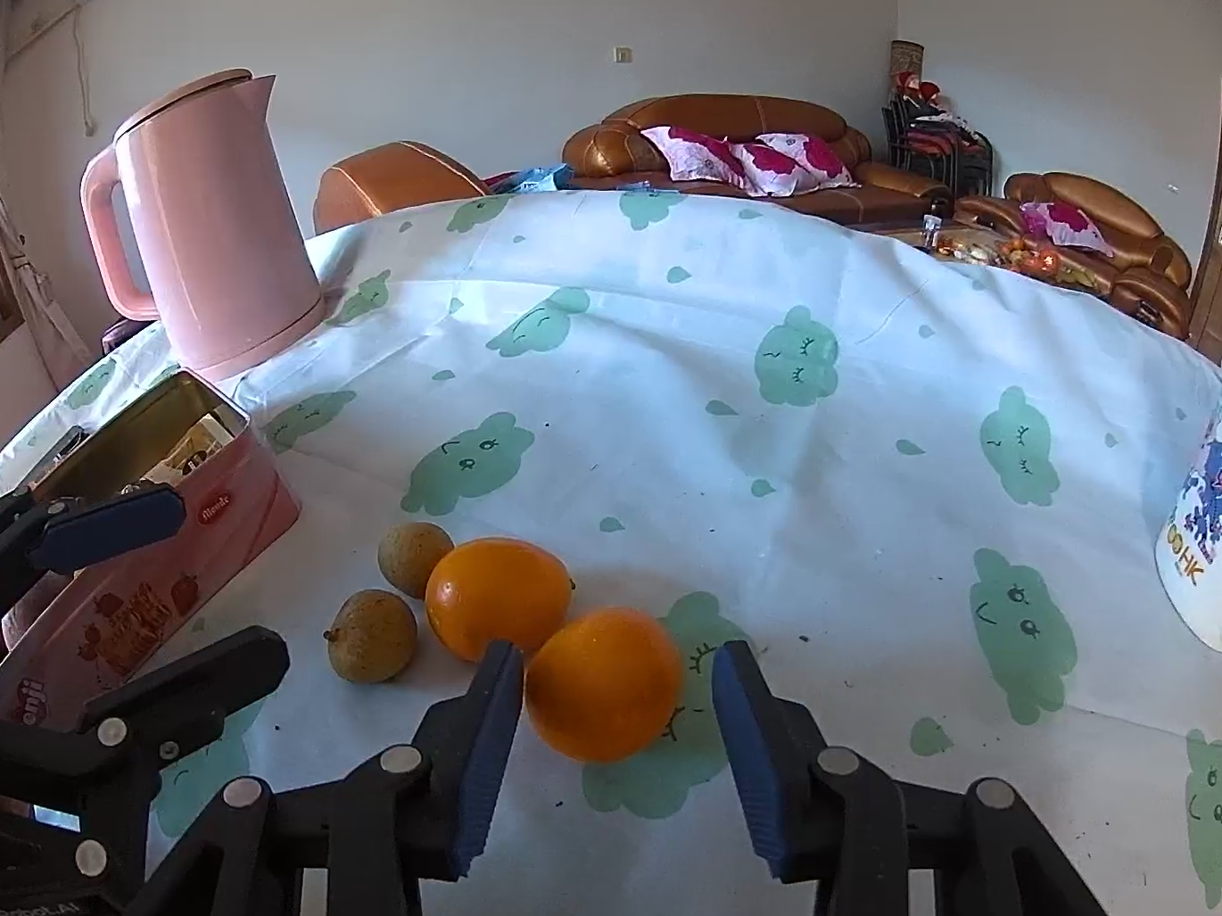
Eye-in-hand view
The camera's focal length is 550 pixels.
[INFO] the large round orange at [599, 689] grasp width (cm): 3.7
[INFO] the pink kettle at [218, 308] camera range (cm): 29.7
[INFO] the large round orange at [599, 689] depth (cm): 11.3
